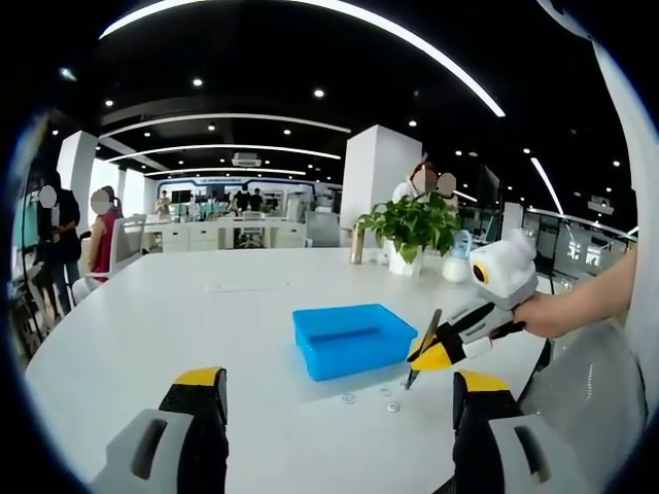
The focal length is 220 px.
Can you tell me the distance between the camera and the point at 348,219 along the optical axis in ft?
11.909

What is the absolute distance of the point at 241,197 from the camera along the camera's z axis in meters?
4.574

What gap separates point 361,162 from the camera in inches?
126.15

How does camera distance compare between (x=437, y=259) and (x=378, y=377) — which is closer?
(x=378, y=377)

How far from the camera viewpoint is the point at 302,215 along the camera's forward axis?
132.00 inches

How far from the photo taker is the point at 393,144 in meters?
2.968

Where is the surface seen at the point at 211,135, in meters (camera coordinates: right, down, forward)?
(-2.708, -2.749, 3.262)

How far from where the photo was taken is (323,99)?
2451 mm

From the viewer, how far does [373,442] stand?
17.4 cm

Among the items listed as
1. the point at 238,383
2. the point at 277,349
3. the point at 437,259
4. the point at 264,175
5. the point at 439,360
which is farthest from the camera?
the point at 264,175

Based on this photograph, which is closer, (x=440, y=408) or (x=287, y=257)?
(x=440, y=408)

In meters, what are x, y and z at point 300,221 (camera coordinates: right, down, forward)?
(-0.640, -0.700, 3.198)

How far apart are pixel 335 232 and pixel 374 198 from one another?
2.796 feet

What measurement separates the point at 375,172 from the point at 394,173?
34.7 centimetres

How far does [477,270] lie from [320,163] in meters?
5.326

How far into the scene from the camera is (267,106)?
8.415 ft

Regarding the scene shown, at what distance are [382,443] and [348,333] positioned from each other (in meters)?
0.229

